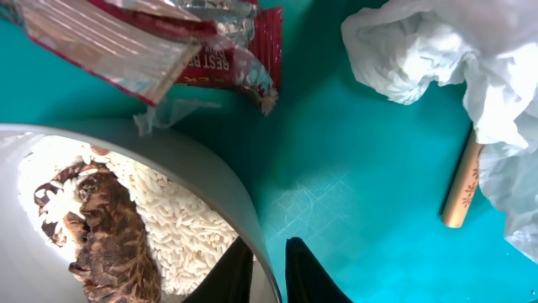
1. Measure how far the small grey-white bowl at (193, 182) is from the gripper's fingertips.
about 4 cm
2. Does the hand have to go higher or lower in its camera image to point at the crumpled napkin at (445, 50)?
up
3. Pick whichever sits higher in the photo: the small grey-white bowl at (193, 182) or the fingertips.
the small grey-white bowl at (193, 182)
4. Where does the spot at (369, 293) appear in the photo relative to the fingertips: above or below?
below
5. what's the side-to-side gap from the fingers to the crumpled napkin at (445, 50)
5 cm to the right
